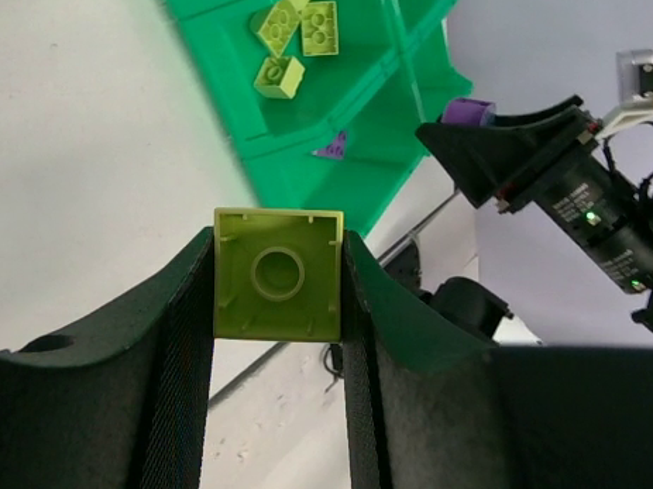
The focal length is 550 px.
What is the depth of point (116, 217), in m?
0.39
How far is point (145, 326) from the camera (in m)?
0.08
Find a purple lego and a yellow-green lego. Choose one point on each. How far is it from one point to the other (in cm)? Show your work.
Purple lego: at (463, 112), depth ≈ 44.4 cm
Yellow-green lego: at (278, 258), depth ≈ 13.5 cm
Gap in the image plane ≈ 15.2 cm
Depth gap = 44.4 - 13.5 = 30.9 cm
Distance = sqrt(gap in the image plane^2 + depth gap^2) = sqrt(15.2^2 + 30.9^2) = 34.4 cm
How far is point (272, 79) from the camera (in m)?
0.48
